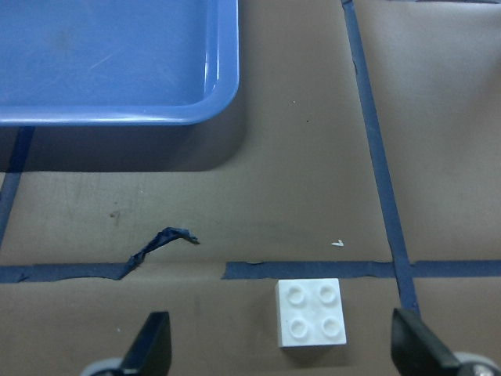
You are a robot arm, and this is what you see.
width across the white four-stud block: 1.3 inches.
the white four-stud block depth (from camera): 7.1 inches.
